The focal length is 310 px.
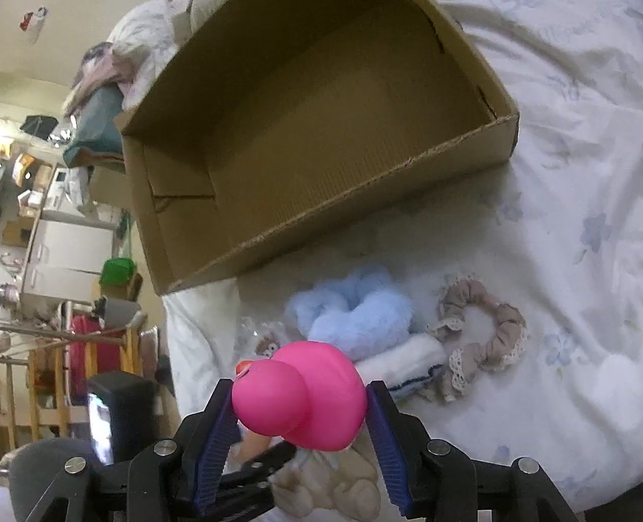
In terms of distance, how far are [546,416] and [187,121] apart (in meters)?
0.398

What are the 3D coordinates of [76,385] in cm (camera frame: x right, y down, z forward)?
(-149.9, 70.0, 137.1)

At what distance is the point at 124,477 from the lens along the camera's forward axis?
5.4 cm

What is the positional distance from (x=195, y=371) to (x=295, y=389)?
0.955ft

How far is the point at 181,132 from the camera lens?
30.9 cm

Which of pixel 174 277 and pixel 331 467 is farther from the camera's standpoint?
pixel 174 277

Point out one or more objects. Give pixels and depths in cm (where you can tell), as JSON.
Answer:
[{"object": "beige lace scrunchie", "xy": [479, 338]}, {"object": "beige teddy bear", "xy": [330, 485], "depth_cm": 19.5}, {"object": "pink rubber duck", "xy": [306, 399], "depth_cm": 10.1}, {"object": "open cardboard box", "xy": [306, 108], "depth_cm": 26.2}]

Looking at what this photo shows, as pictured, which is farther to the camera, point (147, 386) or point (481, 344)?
point (481, 344)

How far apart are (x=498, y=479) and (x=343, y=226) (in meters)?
0.208

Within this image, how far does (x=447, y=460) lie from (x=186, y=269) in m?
0.271

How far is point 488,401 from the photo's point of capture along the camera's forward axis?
0.495ft

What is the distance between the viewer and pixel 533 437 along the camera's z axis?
126 mm

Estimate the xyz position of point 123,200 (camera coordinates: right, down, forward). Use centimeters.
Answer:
(-67.1, -23.4, 91.4)

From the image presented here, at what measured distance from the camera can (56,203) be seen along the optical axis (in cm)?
205.0

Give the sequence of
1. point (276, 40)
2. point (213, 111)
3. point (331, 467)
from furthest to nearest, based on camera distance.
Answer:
point (213, 111) > point (276, 40) > point (331, 467)

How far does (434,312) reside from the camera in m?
0.191

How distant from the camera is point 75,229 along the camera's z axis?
2.168m

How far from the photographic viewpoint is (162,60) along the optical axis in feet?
2.439
